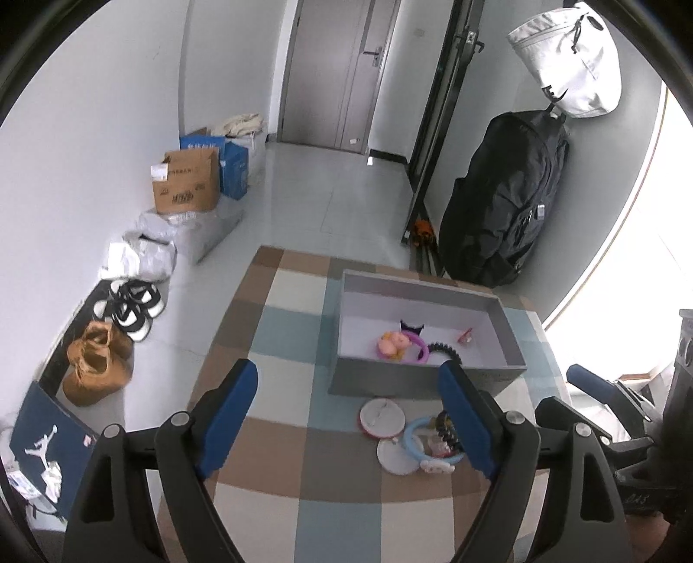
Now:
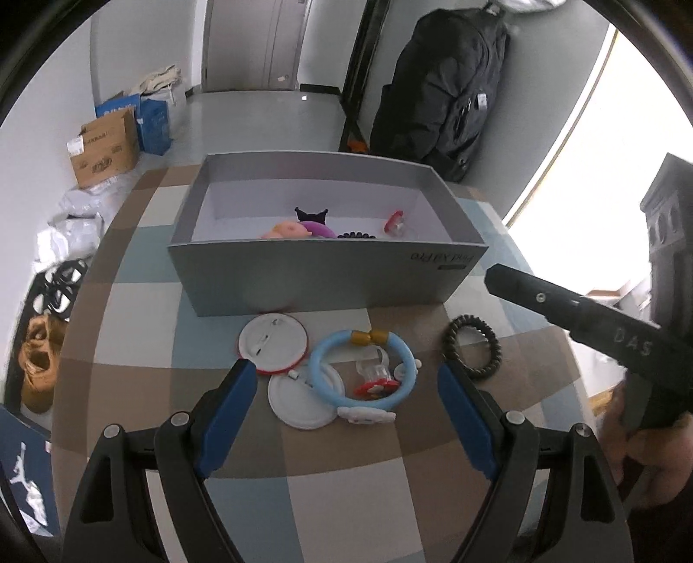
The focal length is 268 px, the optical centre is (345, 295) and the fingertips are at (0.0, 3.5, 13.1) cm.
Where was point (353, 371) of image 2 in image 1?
[429, 441]
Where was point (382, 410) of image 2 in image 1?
[447, 463]
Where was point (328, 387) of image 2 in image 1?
[415, 449]
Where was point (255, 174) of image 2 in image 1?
[375, 290]
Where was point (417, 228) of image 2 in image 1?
[481, 342]
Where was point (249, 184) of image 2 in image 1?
[369, 297]
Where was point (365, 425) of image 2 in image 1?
[435, 474]
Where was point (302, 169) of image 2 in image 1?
[408, 293]
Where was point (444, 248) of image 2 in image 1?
[500, 371]
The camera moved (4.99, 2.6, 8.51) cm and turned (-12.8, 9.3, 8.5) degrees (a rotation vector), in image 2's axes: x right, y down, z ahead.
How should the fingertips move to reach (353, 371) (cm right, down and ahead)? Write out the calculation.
In image 1: (429, 441)
Lens distortion: too large to triangulate
Depth ≈ 15.4 cm
Right of the camera = (x - centre x) * depth / focal length = (353 - 345) * 15.4 / 268 = 0.5 cm
Down from the camera = (y - centre y) * depth / focal length = (371 - 295) * 15.4 / 268 = 4.4 cm
Offset = (right, down, depth) - fingertips = (0.5, 4.4, 15.4) - (0.0, 3.5, 13.1) = (0.5, 0.9, 2.3) cm
Would closing now pinch that exact spot? no
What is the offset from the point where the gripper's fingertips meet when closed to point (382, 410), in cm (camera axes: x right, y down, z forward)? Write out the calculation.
In image 1: (447, 463)
Lens distortion: too large to triangulate
Depth ≈ 12.0 cm
Right of the camera ≈ 1.8 cm
Down from the camera ≈ 5.5 cm
Offset = (right, down, depth) - fingertips = (1.8, 5.5, 12.0) - (0.0, 3.5, 13.1) = (1.8, 2.0, -1.1) cm
Would closing now pinch that exact spot? maybe
